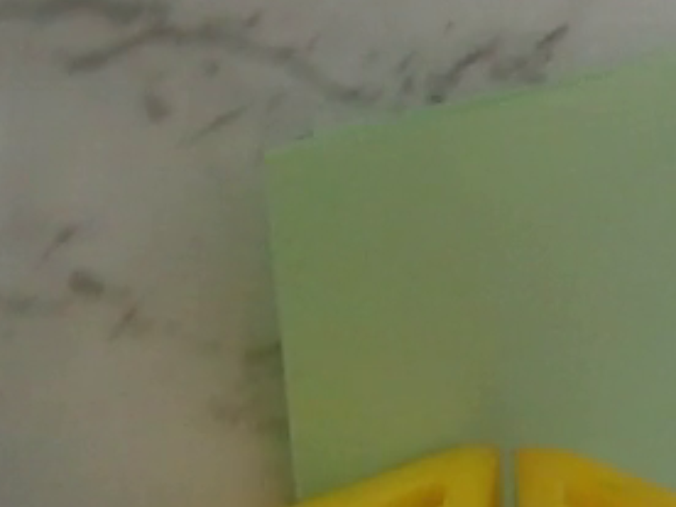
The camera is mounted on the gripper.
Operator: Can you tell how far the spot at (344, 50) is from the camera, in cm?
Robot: Roughly 7.8 cm from the viewpoint.
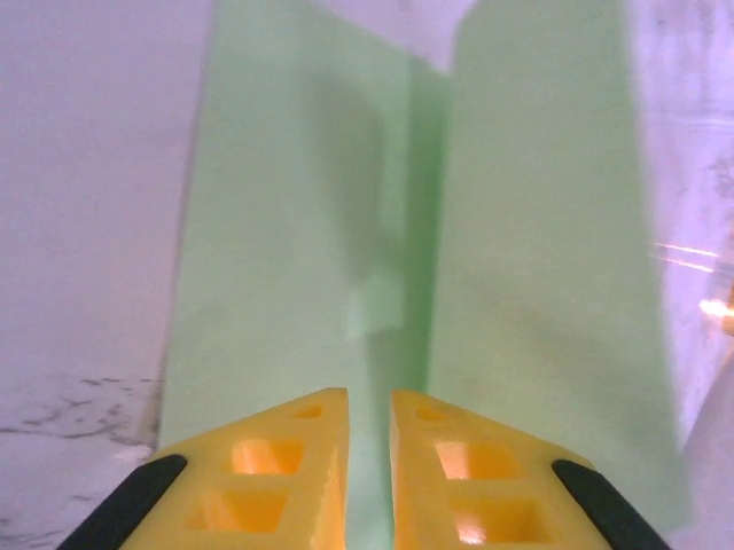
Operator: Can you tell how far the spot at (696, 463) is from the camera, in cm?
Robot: Roughly 56.3 cm from the viewpoint.
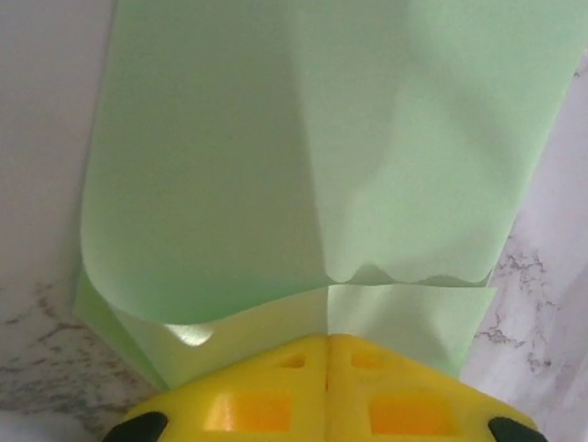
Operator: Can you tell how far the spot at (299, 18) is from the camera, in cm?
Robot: Roughly 6.3 cm from the viewpoint.
